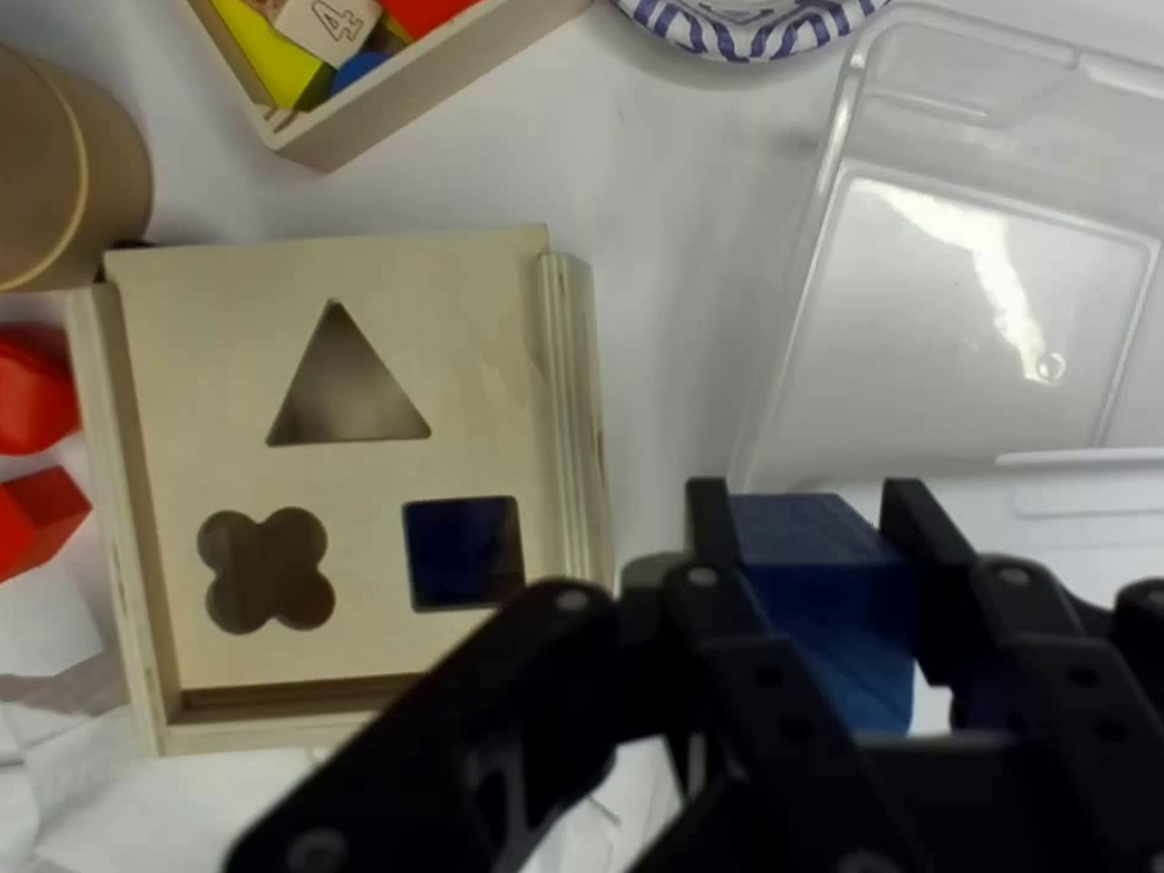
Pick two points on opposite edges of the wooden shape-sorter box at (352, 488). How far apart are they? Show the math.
True size ≈ 14.5 cm
Endpoints: (96, 509), (605, 469)
Apparent size = √((605 − 96)² + (509 − 469)²) = 511 px
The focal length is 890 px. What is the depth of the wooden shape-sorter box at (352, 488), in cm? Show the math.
Depth = focal length × true size ÷ apparent size = 890 × 14.5 ÷ 511 = 25.3 cm
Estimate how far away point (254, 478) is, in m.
0.263
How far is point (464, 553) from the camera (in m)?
0.270
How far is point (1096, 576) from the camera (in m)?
0.265
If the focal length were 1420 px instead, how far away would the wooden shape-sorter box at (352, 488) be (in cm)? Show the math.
Depth = focal length × true size ÷ apparent size = 1420 × 14.5 ÷ 511 = 40.3 cm
